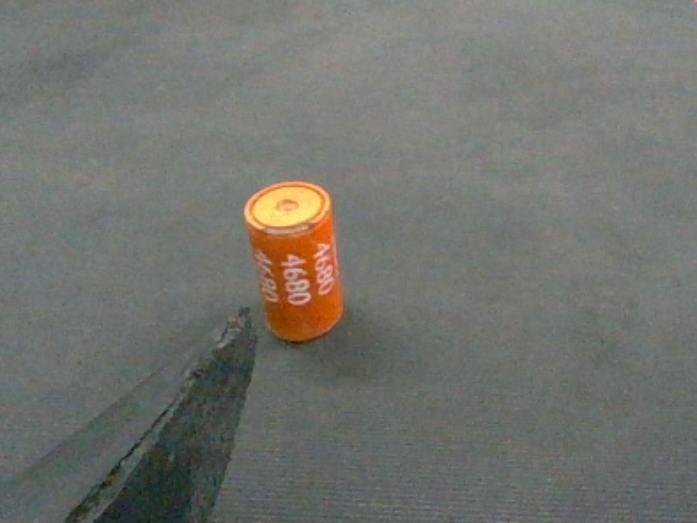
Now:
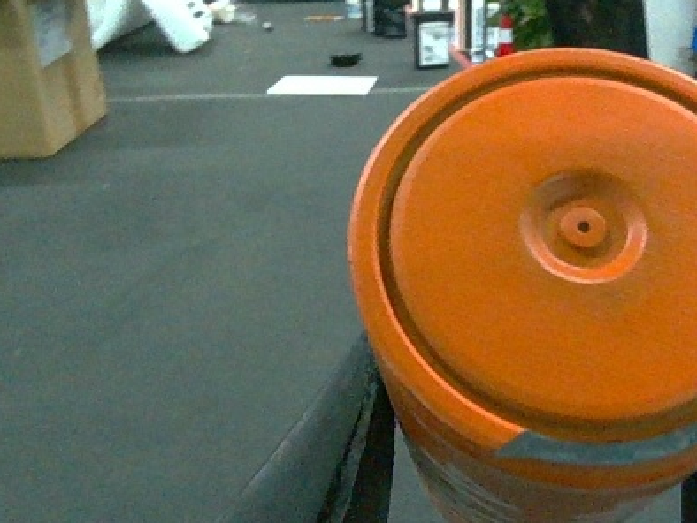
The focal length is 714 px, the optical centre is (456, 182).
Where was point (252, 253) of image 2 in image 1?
[368, 38]
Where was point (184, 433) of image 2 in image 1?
[281, 155]
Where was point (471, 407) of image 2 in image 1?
out of view
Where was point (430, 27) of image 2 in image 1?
out of view
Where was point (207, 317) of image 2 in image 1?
[318, 79]
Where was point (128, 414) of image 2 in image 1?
[238, 137]
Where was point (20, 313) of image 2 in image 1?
[165, 61]
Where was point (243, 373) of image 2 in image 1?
[339, 121]
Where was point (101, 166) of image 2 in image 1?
out of view
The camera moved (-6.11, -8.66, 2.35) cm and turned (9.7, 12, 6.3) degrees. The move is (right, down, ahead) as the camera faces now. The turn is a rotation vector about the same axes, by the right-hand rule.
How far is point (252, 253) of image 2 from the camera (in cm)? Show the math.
Match in image 1: (368, 38)
Lens distortion: small
Without the rotation = (368, 38) rotated by (-9.7, -12, -6.3) degrees = (204, 176)
Shift in y = 176 - 253 = -77 px
Pixels from centre = 176 - 182 = -6 px
Depth = (focal length * move down - pixels from centre * move ahead) / shift = (714 * (-8.66) - (-6) * 2.35) / (-77) = (-6183.24 - (-14.1)) / (-77) = -6169.14 / (-77) = 80.1 cm
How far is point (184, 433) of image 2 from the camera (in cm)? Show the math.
Match in image 1: (281, 155)
Lens distortion: small
Without the rotation = (281, 155) rotated by (-9.7, -12, -6.3) degrees = (113, 309)
Shift in y = 309 - 433 = -124 px
Pixels from centre = 309 - 182 = 127 px
Depth = (focal length * move down - pixels from centre * move ahead) / shift = (714 * (-8.66) - 127 * 2.35) / (-124) = (-6183.24 - 298.45) / (-124) = -6481.69 / (-124) = 52.3 cm
